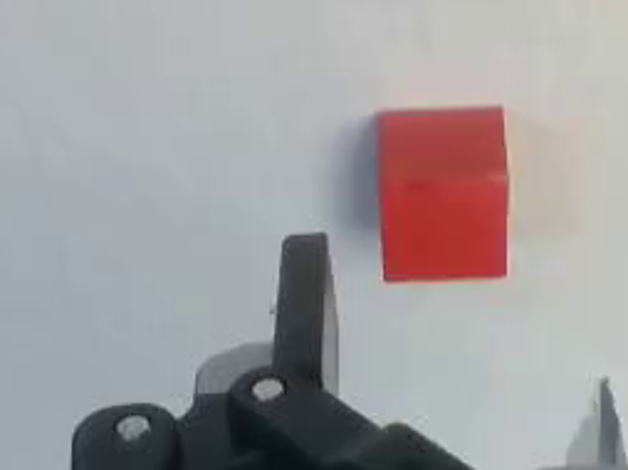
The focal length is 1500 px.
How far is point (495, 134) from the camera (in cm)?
58.8
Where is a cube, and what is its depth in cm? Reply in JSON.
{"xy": [443, 159], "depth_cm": 57.7}
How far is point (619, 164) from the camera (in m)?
0.62
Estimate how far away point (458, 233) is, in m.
0.58
